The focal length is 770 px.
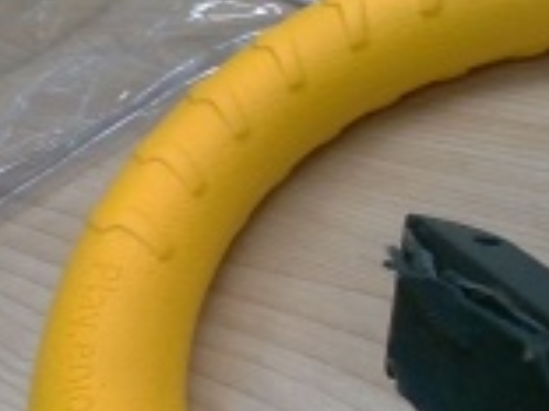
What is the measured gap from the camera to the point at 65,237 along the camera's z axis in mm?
271

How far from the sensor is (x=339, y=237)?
24.0 cm

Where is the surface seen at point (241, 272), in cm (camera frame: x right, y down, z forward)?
(-1.1, 2.0, 23.8)

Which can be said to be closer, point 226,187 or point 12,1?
point 226,187

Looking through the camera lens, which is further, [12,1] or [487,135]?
[12,1]

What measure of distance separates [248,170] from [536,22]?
3.81 inches

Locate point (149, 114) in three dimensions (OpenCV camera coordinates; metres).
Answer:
(-0.051, -0.037, 0.307)

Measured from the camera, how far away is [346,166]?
0.259 m

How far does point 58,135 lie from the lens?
0.313 meters

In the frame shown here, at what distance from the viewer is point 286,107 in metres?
0.233

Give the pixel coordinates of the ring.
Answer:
[174, 381]

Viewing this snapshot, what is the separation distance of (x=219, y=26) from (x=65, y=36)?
85mm

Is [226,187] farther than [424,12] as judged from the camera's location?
No

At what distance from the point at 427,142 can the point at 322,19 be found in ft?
0.170

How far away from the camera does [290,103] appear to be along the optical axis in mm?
233

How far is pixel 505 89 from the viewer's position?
26.7cm

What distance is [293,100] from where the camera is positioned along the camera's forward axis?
0.768ft

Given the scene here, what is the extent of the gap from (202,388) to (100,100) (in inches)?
6.15
